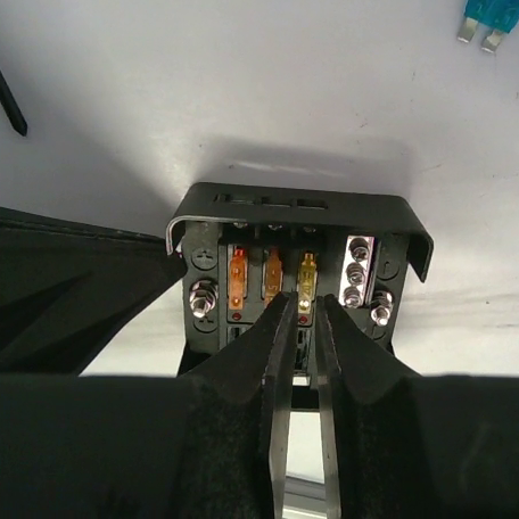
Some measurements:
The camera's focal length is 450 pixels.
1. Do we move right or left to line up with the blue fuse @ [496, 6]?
Right.
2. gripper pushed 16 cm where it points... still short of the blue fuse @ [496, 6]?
No.
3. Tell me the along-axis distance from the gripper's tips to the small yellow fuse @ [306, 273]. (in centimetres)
1.0 cm.
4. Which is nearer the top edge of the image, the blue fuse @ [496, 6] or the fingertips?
The blue fuse @ [496, 6].
